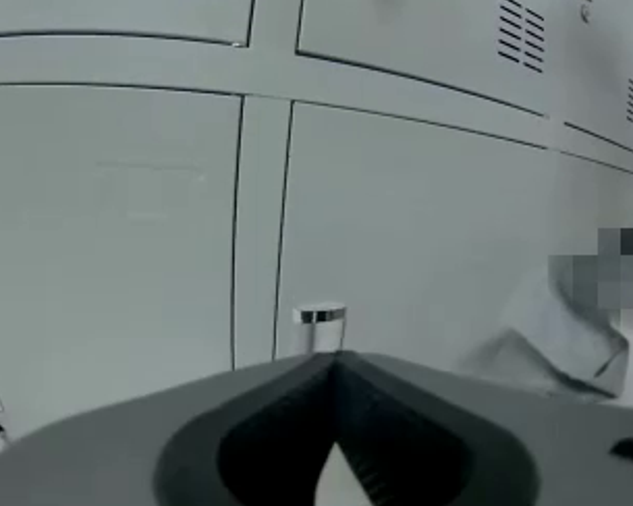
closer: the surface at x=530, y=278 or the surface at x=243, y=347	the surface at x=243, y=347
measured distance the surface at x=441, y=295 to the surface at x=216, y=92	242 mm
deeper object, the surface at x=499, y=235 vs the surface at x=349, y=75	the surface at x=499, y=235
